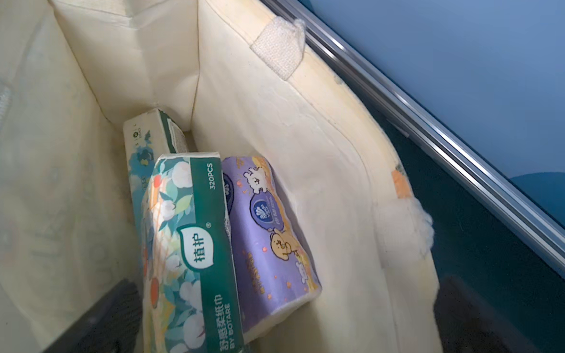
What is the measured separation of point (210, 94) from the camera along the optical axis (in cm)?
31.6

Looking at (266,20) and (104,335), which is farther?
(266,20)

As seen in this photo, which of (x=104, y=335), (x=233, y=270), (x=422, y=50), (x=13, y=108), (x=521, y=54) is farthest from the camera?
(x=422, y=50)

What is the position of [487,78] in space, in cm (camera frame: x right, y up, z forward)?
(26.4, 12.0, 40.5)

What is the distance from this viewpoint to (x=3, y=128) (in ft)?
0.593

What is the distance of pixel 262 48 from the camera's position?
0.739ft

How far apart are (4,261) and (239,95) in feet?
0.612

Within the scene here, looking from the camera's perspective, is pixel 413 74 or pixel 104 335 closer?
pixel 104 335

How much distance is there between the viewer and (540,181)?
449mm

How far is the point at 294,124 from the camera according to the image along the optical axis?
0.809 feet

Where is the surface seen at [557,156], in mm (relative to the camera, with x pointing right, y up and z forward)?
(342, 25, 406)

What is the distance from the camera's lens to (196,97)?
1.122 feet

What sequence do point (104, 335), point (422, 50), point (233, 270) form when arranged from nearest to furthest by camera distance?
point (104, 335), point (233, 270), point (422, 50)

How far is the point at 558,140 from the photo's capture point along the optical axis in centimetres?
39.2

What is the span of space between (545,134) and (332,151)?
0.339m

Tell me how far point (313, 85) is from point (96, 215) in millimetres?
216

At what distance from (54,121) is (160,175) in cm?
8.1

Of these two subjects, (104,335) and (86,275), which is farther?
(86,275)

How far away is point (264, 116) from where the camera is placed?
0.886 ft

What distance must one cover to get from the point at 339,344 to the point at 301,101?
0.163m

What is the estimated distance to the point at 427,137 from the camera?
0.497 meters

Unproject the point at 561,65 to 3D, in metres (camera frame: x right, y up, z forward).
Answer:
(0.301, 0.113, 0.338)

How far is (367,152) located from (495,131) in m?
0.346
